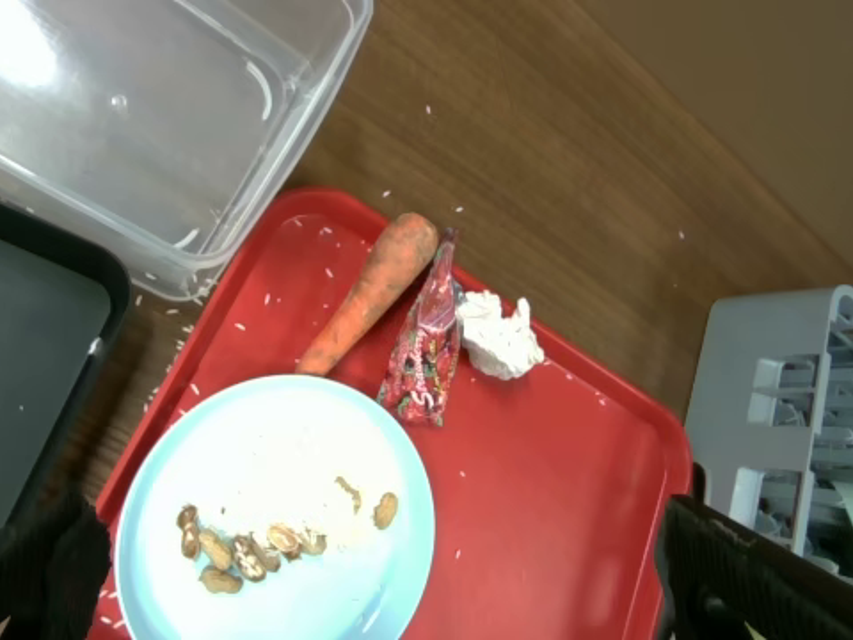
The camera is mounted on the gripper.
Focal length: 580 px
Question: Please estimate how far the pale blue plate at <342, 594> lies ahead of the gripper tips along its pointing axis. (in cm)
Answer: 17.0 cm

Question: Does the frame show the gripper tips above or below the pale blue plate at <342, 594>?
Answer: above

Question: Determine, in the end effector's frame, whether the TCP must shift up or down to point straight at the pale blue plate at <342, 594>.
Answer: down

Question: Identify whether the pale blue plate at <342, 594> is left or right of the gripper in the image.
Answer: left

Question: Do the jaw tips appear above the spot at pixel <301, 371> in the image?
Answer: no

